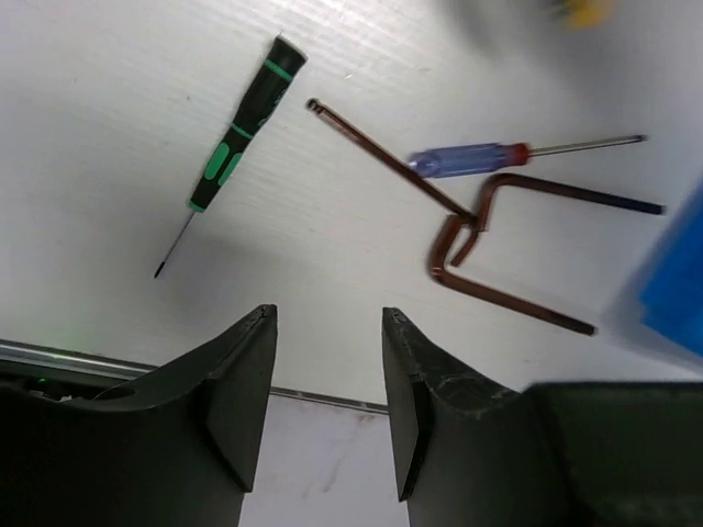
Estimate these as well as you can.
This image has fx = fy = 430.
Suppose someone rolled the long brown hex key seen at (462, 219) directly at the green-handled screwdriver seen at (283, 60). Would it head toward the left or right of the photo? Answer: Left.
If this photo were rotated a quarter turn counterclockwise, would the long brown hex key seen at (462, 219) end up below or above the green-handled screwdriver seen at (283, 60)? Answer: Above.
